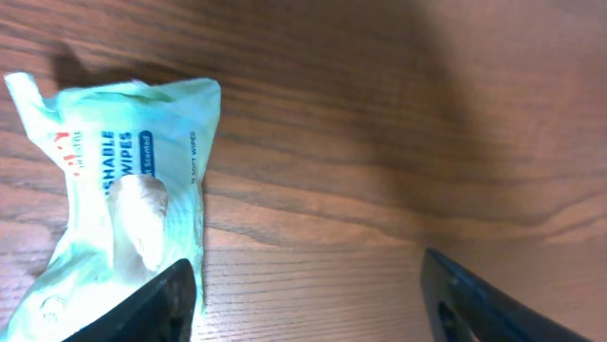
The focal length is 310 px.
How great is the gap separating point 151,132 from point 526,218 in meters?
0.29

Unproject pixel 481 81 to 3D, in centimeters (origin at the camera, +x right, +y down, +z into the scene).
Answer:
(13.1, -6.4, 22.1)

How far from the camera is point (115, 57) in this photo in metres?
0.14

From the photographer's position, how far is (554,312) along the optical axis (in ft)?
0.92

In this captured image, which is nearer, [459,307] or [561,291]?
[459,307]

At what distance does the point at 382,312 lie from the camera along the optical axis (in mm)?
210

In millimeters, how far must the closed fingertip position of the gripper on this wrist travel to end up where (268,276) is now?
89

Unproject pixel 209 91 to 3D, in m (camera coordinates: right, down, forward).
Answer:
(-0.042, -0.035, 0.140)

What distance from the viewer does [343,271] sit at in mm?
196

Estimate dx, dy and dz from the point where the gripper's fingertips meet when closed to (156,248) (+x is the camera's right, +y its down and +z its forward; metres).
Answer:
(-0.055, -0.005, 0.021)

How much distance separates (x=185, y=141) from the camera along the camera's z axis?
13.1 cm

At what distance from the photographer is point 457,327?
7.4 centimetres

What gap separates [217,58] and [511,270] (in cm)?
27.8

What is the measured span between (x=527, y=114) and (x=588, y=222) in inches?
5.40

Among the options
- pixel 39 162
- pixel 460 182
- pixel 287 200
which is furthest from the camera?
pixel 460 182

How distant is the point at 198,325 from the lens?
0.545 ft

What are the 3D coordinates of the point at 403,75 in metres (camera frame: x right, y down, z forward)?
(0.066, -0.060, 0.197)

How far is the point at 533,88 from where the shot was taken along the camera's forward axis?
242 millimetres

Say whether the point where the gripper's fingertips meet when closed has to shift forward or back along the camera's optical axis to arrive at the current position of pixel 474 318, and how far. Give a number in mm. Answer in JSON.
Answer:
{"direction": "back", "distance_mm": 32}

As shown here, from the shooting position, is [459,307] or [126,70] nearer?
[459,307]

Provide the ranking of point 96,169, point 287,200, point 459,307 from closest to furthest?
point 459,307 → point 96,169 → point 287,200

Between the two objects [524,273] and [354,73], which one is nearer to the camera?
[354,73]

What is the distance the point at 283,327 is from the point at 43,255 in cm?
12.8

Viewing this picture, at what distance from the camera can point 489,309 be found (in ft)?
0.20

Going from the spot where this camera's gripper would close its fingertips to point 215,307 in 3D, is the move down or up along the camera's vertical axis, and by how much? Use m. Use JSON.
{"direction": "down", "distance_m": 0.041}

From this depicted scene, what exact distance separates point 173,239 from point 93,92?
6.5 centimetres

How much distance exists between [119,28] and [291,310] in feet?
0.57
